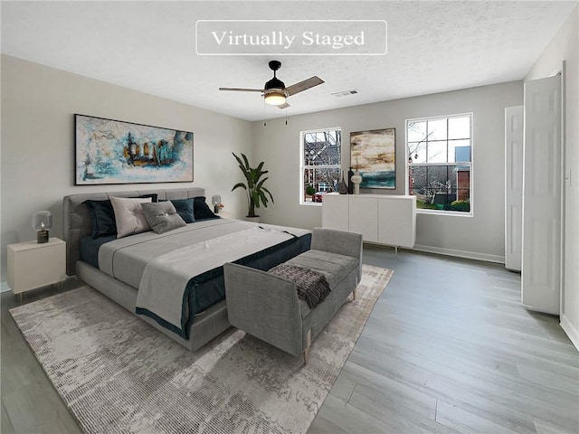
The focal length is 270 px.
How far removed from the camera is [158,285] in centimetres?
213

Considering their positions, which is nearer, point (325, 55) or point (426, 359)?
point (426, 359)

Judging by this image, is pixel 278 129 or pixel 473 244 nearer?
pixel 473 244

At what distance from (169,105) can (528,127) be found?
194 inches

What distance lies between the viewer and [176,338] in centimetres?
207

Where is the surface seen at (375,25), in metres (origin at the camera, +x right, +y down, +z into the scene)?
(0.79, -1.75, 2.43)

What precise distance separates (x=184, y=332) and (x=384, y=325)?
169cm

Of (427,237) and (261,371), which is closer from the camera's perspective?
(261,371)

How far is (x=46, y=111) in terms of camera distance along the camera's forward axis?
324cm

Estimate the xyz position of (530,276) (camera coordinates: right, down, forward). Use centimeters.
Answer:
(232, 57, 255)

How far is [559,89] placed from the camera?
236 cm

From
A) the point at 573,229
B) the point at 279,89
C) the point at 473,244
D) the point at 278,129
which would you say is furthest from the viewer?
the point at 278,129

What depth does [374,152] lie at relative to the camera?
4.91m

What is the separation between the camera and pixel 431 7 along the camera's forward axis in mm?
2178

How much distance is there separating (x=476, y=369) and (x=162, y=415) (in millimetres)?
2017

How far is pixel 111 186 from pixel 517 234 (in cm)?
569

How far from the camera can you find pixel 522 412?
1.48m

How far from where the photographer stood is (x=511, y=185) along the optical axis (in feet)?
11.5

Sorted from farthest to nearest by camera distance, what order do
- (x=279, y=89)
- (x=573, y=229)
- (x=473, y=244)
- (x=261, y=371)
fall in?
(x=473, y=244) → (x=279, y=89) → (x=573, y=229) → (x=261, y=371)

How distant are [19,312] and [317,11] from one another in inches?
154

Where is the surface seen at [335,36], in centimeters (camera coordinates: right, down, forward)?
(45, -178, 261)

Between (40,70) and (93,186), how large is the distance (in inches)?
57.4

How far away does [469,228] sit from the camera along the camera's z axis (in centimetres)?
423
